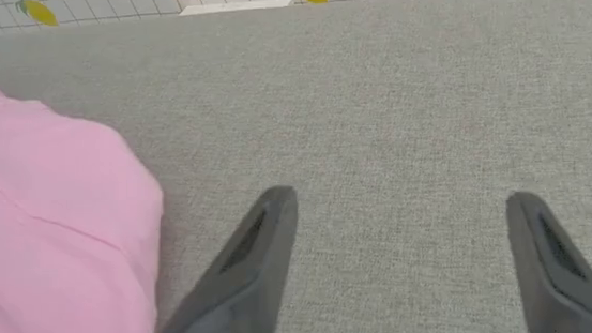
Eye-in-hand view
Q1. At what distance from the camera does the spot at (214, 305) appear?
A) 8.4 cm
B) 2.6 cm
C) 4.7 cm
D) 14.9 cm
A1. A)

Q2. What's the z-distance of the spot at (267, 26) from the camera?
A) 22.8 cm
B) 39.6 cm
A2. B)

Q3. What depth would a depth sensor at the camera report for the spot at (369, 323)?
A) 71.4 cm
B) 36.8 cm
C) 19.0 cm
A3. C)

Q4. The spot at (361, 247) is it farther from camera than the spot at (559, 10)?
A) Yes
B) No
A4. B)

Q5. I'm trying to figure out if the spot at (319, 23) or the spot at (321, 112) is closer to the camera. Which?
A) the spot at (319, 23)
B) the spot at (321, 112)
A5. B)

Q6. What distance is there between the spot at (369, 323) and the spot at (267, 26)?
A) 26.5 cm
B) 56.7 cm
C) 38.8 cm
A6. A)

